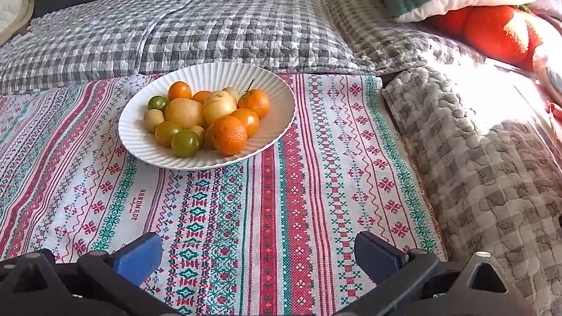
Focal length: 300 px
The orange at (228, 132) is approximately 3 centimeters in width.
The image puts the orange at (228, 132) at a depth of 28 centimeters.
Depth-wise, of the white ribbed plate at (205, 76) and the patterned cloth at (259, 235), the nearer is the patterned cloth.
